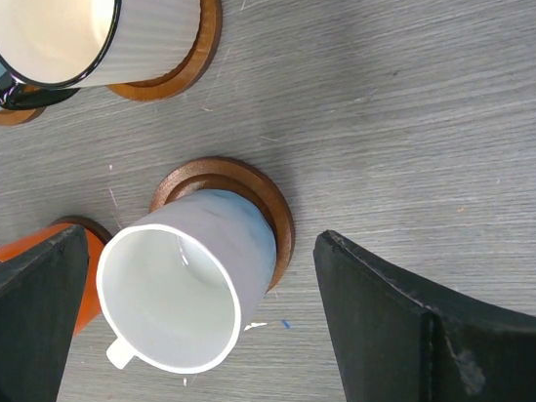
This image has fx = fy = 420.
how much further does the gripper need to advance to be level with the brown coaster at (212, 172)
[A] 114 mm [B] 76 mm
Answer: A
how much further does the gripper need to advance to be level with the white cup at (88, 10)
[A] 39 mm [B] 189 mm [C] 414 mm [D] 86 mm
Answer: B
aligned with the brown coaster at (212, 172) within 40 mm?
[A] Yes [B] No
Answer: B
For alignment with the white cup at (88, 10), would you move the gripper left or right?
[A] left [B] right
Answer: A
